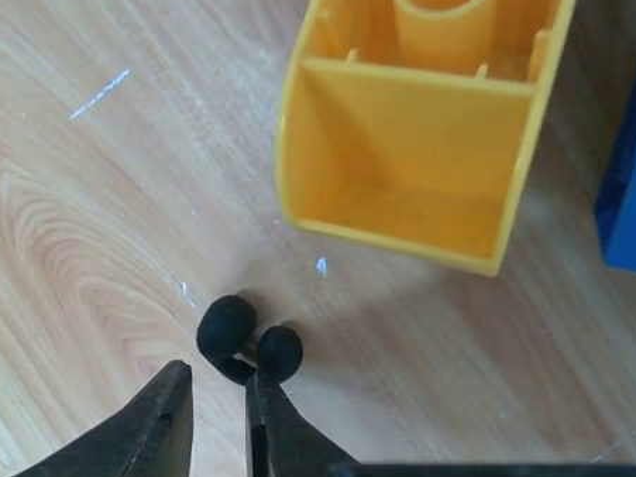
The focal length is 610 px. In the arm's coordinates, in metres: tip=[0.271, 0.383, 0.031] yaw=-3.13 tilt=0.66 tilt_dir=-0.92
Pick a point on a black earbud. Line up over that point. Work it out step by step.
Black earbud: at (229, 319)
Going straight down, the gripper lands at: (227, 366)
Offset right in the picture ≈ -0.001 m
Offset up in the picture ≈ 0.012 m
Picture right, in the arm's axes = (cos(yaw), sin(yaw)) = (cos(-3.13), sin(-3.13)) = (-1.000, -0.012)
Picture up, in the arm's axes = (-sin(yaw), cos(yaw)) = (0.012, -1.000)
Move = offset right × picture right + offset up × picture up = -0.001 × (-1.000, -0.012) + 0.012 × (0.012, -1.000) = (0.001, -0.012) m
New position = tip + move = (0.271, 0.383) + (0.001, -0.012) = (0.272, 0.371) m
Length of the move = √(0.001² + (-0.012)²) = 0.012 m
Lined up before the move (within 0.02 m)? 0.012 < 0.02, so yes
